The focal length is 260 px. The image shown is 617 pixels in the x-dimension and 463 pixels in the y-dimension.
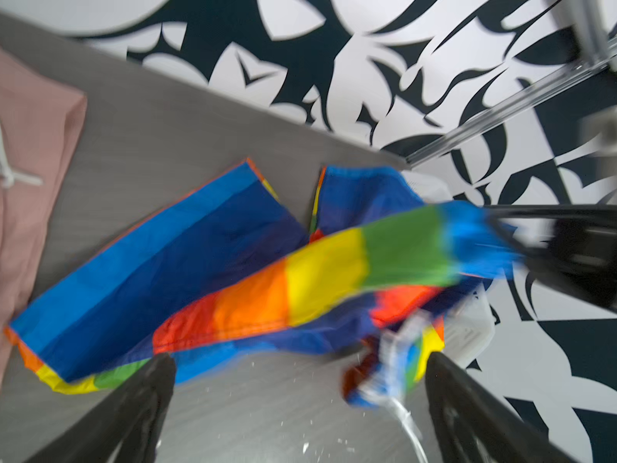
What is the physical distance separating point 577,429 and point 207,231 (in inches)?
32.41

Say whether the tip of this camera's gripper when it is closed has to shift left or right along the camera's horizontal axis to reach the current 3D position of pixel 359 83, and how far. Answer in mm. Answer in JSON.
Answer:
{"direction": "right", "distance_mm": 106}

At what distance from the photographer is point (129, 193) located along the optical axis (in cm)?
30.5

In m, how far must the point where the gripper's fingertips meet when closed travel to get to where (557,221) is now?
0.227

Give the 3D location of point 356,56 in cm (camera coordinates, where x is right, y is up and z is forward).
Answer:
(8.3, 29.1, 45.4)

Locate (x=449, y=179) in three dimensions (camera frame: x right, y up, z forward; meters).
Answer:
(0.411, 0.145, 0.782)

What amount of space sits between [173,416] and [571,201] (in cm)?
81.2

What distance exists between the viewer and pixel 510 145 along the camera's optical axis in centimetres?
67.0

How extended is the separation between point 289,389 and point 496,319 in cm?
59.3

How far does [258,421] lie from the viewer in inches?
13.08

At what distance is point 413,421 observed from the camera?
0.503 m

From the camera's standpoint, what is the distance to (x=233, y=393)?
0.322 metres

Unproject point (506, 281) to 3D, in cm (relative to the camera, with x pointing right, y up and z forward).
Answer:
(48.8, -11.3, 67.4)

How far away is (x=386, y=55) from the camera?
468mm

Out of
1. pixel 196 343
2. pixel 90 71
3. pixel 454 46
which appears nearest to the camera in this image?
pixel 196 343

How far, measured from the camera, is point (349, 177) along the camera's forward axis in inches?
20.79

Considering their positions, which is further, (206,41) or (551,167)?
(551,167)

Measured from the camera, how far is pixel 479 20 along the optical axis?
436mm

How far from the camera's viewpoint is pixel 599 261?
18.4cm

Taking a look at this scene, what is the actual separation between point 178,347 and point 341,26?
46.2cm

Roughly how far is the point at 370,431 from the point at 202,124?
532 mm

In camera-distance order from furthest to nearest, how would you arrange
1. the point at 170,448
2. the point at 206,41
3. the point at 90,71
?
the point at 206,41, the point at 90,71, the point at 170,448

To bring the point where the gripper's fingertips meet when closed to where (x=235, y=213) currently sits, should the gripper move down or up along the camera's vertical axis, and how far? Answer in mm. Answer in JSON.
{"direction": "up", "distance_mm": 73}

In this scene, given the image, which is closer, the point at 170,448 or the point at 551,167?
the point at 170,448

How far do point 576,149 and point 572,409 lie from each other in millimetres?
513

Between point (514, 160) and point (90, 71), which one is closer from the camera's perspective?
point (90, 71)

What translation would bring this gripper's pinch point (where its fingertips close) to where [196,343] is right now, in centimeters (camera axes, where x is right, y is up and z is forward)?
(-9.3, -4.4, 13.0)
